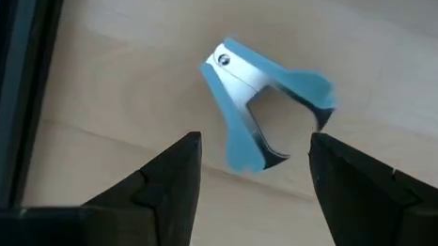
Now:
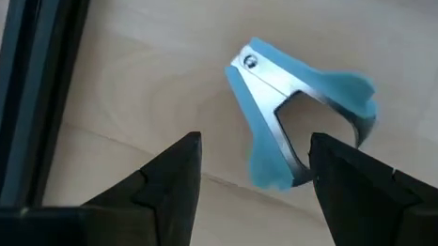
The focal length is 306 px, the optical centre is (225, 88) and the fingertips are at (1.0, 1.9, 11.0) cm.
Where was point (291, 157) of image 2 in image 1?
[262, 143]
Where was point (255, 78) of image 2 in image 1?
[228, 74]
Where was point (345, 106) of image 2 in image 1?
[308, 99]
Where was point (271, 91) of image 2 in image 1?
[243, 86]
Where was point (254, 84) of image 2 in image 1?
[228, 80]
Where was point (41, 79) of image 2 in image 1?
[21, 78]
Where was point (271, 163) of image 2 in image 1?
[245, 149]
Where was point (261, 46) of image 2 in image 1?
[234, 46]
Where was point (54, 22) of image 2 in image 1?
[32, 21]
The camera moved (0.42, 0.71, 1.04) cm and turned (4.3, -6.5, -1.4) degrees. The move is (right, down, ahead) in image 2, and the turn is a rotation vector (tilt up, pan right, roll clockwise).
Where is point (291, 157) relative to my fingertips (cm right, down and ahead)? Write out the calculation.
Same point in image 1: (262, 143)
Lens distortion: small
Corrected for the turn = (262, 143) rotated by (-4.3, 6.5, 1.4) degrees = (297, 170)
Parallax in y = 170 - 157 = 13 px
Pixels from centre = 170 - 88 = 82 px
Depth = (focal length * move down - pixels from centre * move ahead) / parallax = (306 * 0.71 - 82 * 1.04) / 13 = (217.26 - 85.28) / 13 = 131.98 / 13 = 10.2 cm
Right of the camera = (x - centre x) * depth / focal length = (291 - 225) * 10.2 / 306 = 2.2 cm
Down from the camera = (y - centre y) * depth / focal length = (157 - 88) * 10.2 / 306 = 2.3 cm
From the fingertips = (right, down, depth) - fingertips = (2.2, 2.3, 10.2) - (1.0, 1.9, 11.0) = (1.2, 0.4, -0.8) cm
Between the fingers? yes
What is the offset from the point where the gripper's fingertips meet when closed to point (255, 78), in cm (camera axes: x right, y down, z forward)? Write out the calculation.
Same point in image 1: (228, 74)
Lens distortion: small
Corrected for the turn = (228, 74) rotated by (-4.3, 6.5, 1.4) degrees = (263, 97)
Parallax in y = 97 - 78 = 19 px
Pixels from centre = 97 - 88 = 9 px
Depth = (focal length * move down - pixels from centre * move ahead) / parallax = (306 * 0.71 - 9 * 1.04) / 19 = (217.26 - 9.36) / 19 = 207.9 / 19 = 10.9 cm
Right of the camera = (x - centre x) * depth / focal length = (255 - 225) * 10.9 / 306 = 1.1 cm
Down from the camera = (y - centre y) * depth / focal length = (78 - 88) * 10.9 / 306 = -0.4 cm
From the fingertips = (right, down, depth) - fingertips = (1.1, -0.4, 10.9) - (1.0, 1.9, 11.0) = (0.1, -2.3, -0.1) cm
Between the fingers? no
